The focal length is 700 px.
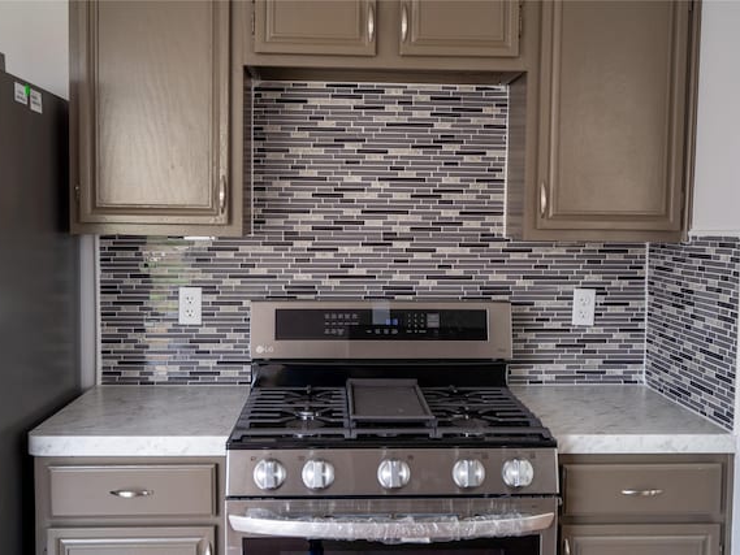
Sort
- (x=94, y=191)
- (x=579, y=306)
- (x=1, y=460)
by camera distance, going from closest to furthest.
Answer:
1. (x=1, y=460)
2. (x=94, y=191)
3. (x=579, y=306)

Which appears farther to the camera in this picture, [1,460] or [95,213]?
[95,213]

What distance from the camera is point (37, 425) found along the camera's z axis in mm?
1878

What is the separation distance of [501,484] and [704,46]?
1.35 metres

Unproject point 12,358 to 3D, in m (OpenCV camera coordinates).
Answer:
(-0.88, 0.20, 1.75)

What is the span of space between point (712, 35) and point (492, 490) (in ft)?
4.53

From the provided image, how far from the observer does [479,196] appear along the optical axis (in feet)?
7.65

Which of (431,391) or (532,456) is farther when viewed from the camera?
(431,391)

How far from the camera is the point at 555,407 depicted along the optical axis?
210 centimetres

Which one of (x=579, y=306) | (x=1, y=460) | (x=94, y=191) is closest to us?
(x=1, y=460)

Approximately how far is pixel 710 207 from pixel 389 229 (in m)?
0.96

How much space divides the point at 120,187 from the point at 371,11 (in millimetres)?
862

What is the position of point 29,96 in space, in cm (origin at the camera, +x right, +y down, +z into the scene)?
(-87, -46, 182)

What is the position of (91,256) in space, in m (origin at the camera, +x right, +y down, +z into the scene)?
(-0.90, -0.07, 2.28)

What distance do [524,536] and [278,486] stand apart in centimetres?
61

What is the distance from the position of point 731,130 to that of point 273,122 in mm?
1343

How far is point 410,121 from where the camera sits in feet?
7.56

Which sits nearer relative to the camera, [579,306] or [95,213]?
[95,213]

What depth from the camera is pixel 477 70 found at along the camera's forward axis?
2.05 meters

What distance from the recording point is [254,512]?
1.69 m

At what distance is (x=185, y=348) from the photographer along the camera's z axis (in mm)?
2322

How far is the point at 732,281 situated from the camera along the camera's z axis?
1849 mm

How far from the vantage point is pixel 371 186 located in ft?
7.60
